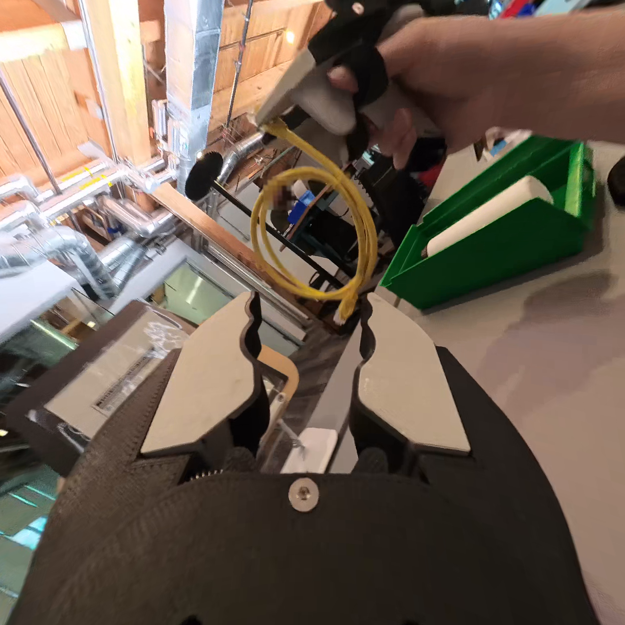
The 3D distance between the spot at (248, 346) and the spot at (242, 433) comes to 32 mm.
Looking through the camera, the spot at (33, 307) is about 2141 mm away.
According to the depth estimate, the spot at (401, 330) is 100 mm from the camera.
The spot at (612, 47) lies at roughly 148 mm from the camera.
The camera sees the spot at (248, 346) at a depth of 94 mm.
